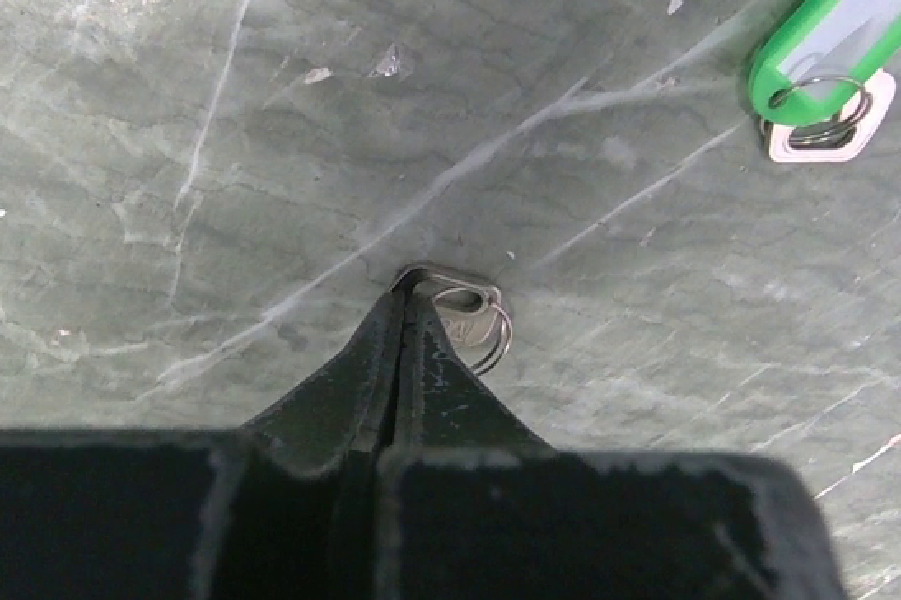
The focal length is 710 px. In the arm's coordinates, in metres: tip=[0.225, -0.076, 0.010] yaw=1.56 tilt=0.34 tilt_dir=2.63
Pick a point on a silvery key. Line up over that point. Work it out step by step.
Silvery key: pixel (476, 323)
Spot straight below the gripper: (406, 295)
Error right in the picture ≈ 0.016 m
Error up in the picture ≈ -0.008 m
Picture right, in the arm's axes = (cos(yaw), sin(yaw)) = (cos(1.56), sin(1.56)) = (0.011, 1.000)
Picture up, in the arm's axes = (-sin(yaw), cos(yaw)) = (-1.000, 0.011)
Move = error right × picture right + error up × picture up = 0.016 × (0.011, 1.000) + (-0.008) × (-1.000, 0.011) = (0.008, 0.016) m
New position = tip + move = (0.225, -0.076) + (0.008, 0.016) = (0.233, -0.060) m
Length of the move = √(0.008² + 0.016²) = 0.018 m
Already lined up (within 0.02 m)? 0.018 < 0.02, so yes
